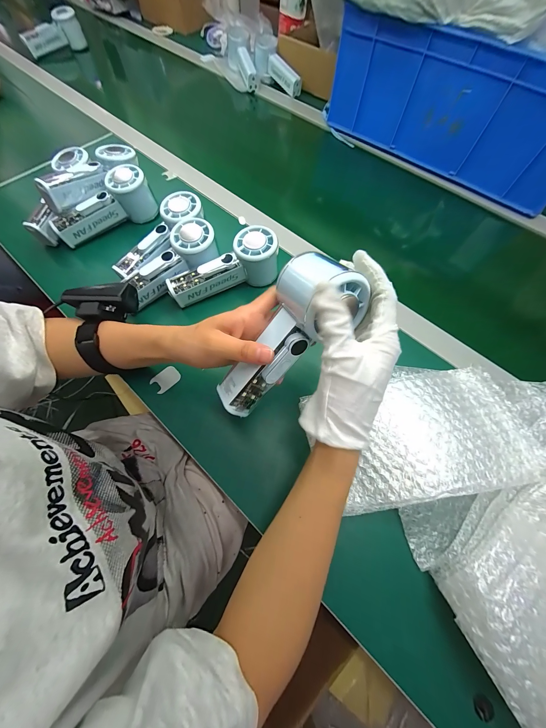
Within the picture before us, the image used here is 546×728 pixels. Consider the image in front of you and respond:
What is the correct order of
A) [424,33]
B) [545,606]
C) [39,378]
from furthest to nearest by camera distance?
[424,33]
[39,378]
[545,606]

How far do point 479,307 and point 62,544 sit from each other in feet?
3.902

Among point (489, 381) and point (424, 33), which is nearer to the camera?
point (489, 381)

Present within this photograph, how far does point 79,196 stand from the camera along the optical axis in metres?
0.371

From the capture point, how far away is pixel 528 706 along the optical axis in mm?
167

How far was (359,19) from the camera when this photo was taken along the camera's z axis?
0.417 metres

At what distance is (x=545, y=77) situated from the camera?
345 millimetres

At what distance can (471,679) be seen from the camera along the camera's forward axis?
8.23 inches

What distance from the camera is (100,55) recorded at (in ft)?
2.846

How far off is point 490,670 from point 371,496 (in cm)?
12.5

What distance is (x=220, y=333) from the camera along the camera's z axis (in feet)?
0.696

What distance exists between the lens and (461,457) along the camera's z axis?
24.3cm

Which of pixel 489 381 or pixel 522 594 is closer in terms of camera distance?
pixel 522 594

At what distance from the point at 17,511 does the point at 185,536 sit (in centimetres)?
26.0

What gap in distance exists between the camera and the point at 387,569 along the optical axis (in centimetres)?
24.0

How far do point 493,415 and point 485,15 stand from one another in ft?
1.723

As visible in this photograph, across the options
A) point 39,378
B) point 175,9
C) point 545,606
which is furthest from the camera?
point 175,9

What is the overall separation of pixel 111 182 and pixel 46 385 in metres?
0.310

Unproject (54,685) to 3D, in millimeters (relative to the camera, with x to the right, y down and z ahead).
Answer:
(-112, 165, 129)

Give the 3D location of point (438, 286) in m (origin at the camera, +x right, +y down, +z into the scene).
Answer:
(0.627, -0.293, 0.956)

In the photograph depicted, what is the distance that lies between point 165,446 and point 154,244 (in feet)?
1.043

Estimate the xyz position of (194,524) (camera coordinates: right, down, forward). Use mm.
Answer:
(-117, 238, 375)
